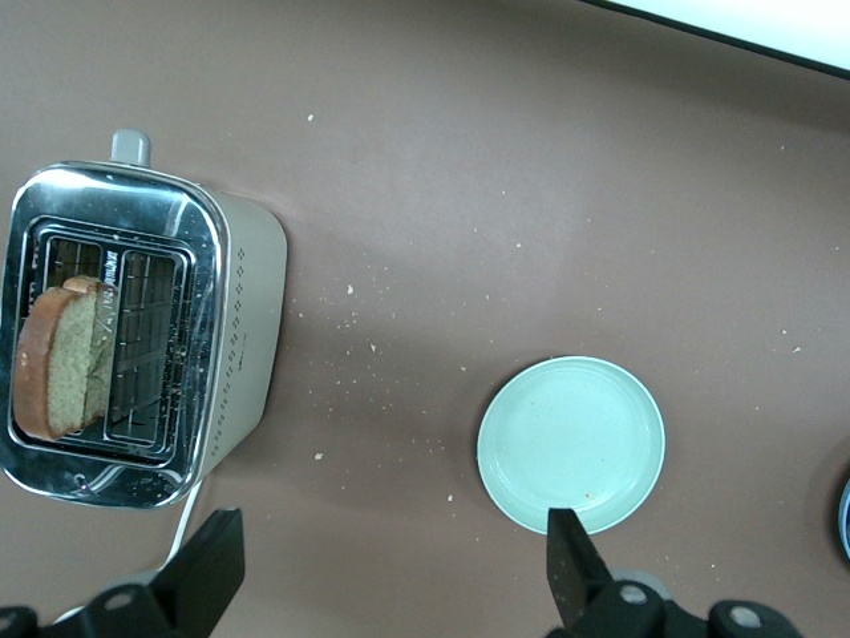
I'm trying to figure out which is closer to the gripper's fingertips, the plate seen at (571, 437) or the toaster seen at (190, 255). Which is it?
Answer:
toaster
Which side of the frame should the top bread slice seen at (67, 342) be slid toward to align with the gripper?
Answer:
right
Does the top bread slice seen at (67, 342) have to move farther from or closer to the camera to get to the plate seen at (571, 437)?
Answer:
farther
